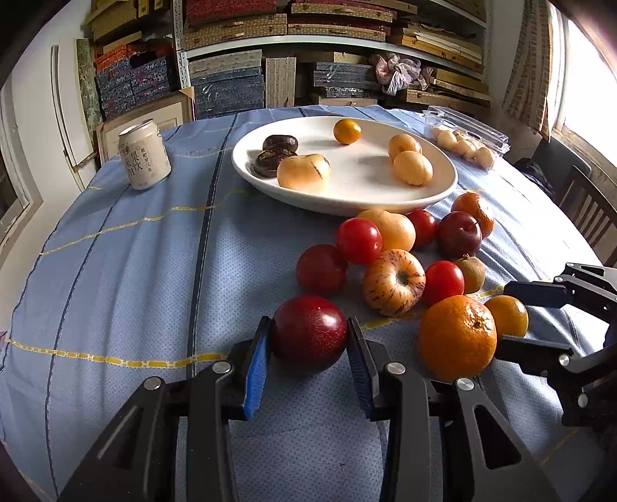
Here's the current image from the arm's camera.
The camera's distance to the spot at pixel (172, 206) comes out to 22.1 centimetres.
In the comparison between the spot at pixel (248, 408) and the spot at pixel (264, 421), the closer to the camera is the spot at pixel (248, 408).
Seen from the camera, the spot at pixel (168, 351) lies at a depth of 11.8 centimetres.
